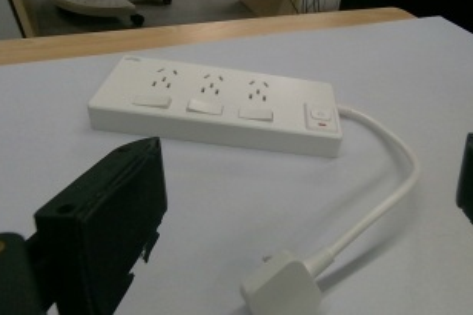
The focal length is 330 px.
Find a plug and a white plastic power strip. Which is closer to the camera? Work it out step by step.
Plug: at (280, 289), depth ~ 17.3 cm
White plastic power strip: at (162, 97), depth ~ 28.4 cm
Comparison: 17.3 < 28.4
Closer: plug
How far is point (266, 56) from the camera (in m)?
0.42
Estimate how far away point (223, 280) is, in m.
0.20
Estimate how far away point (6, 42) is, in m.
0.39
